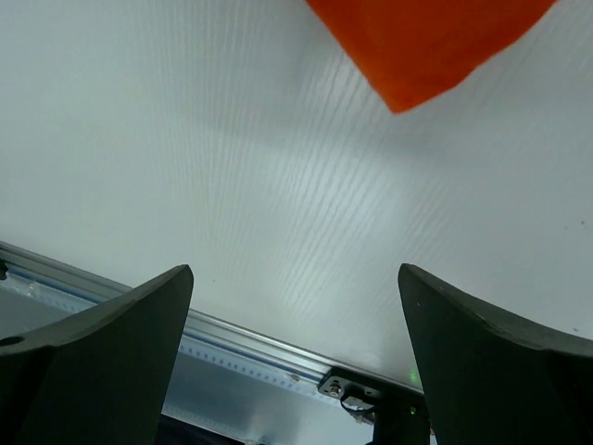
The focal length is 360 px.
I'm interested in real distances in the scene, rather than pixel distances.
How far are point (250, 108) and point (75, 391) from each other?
0.156 metres

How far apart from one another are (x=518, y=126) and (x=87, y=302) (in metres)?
0.475

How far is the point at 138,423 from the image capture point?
0.101 meters

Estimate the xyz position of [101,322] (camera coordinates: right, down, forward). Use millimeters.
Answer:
(-47, 23, 87)

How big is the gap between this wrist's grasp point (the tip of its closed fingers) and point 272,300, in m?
0.194

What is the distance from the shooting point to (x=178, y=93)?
19.7 centimetres

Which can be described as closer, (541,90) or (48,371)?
(48,371)

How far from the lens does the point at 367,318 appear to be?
1.037 ft

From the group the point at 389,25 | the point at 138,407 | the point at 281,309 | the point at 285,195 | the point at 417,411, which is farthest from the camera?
the point at 417,411

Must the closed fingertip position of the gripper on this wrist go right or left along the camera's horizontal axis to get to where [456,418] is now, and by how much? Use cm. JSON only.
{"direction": "right", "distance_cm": 4.5}

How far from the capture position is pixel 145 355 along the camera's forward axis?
4.13 inches

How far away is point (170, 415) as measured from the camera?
30.47 inches

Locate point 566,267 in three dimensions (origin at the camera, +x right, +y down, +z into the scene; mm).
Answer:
(164, 24, 219)

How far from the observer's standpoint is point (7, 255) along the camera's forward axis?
40.2cm

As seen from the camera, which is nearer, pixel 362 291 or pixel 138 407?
pixel 138 407

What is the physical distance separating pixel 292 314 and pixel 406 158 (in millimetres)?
205

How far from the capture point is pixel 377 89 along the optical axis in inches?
6.42

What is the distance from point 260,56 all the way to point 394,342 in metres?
0.273

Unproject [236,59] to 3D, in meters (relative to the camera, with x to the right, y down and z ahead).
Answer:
(-0.030, -0.082, 0.175)

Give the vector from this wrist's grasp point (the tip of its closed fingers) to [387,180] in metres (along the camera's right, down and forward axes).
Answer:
(0.052, -0.044, 0.055)

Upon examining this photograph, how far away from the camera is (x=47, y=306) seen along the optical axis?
48.6 centimetres

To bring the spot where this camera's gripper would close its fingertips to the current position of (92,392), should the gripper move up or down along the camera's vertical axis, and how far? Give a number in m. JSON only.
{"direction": "down", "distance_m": 0.019}

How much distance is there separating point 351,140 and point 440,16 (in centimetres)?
7.2

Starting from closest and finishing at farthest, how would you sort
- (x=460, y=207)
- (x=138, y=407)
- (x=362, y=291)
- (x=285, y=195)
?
1. (x=138, y=407)
2. (x=460, y=207)
3. (x=285, y=195)
4. (x=362, y=291)

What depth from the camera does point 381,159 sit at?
0.196m

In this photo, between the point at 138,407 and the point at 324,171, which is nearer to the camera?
the point at 138,407

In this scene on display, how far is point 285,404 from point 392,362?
25.6cm
